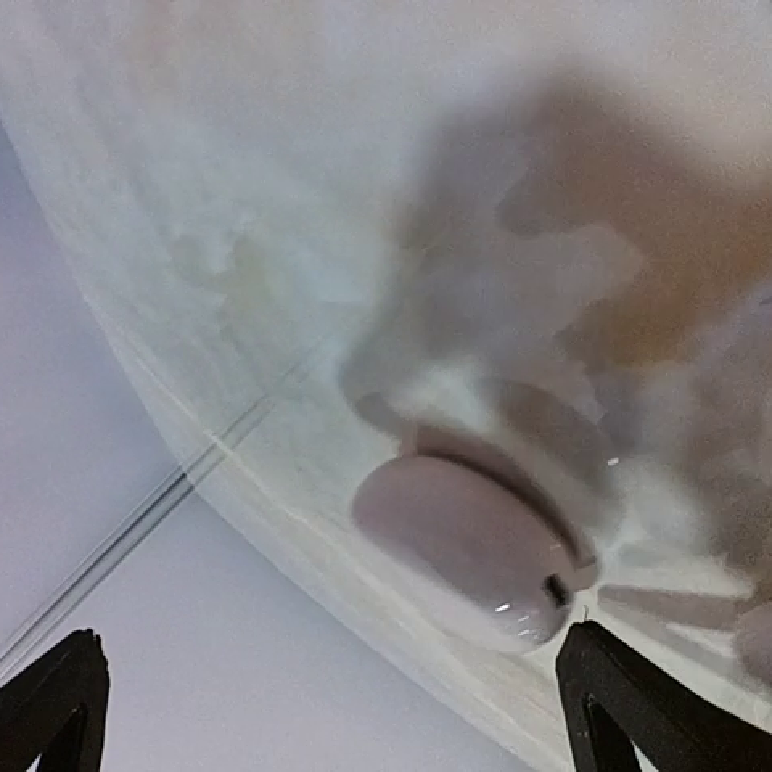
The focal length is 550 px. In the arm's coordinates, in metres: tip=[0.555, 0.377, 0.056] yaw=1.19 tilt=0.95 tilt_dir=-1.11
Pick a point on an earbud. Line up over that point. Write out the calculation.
Earbud: pixel (473, 550)
Spot straight below the gripper: (409, 582)
Error right in the picture ≈ 0.004 m
Error up in the picture ≈ 0.021 m
Picture right, in the arm's axes = (cos(yaw), sin(yaw)) = (cos(1.19), sin(1.19)) = (0.372, 0.928)
Picture up, in the arm's axes = (-sin(yaw), cos(yaw)) = (-0.928, 0.372)
Move = error right · picture right + error up · picture up = 0.004 · (0.372, 0.928) + 0.021 · (-0.928, 0.372) = (-0.018, 0.012) m
Target = tip + move = (0.555, 0.377) + (-0.018, 0.012) = (0.537, 0.389) m
Length of the move = √((-0.018)² + 0.012²) = 0.022 m
Lined up to begin with (within 0.02 m)? 0.022 ≥ 0.02, so no
